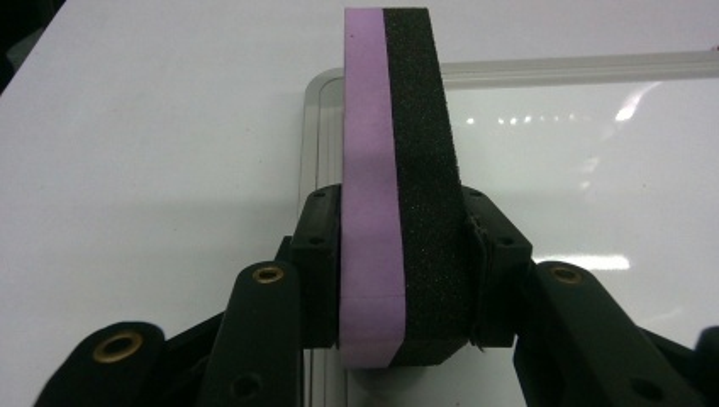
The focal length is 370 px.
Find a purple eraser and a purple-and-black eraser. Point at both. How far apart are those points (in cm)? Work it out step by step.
Purple eraser: pixel (373, 316), depth ≈ 7.0 cm
Purple-and-black eraser: pixel (406, 292), depth ≈ 7.2 cm
Difference in the image plane ≈ 0.8 cm
Depth difference = 7.2 − 7.0 = 0.2 cm
Straight-line distance = √(difference in the image plane² + depth difference²) = √(0.8² + 0.2²) = 0.8 cm
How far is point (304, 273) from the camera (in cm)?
7.2
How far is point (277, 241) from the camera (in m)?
0.14
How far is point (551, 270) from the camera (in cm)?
7.1
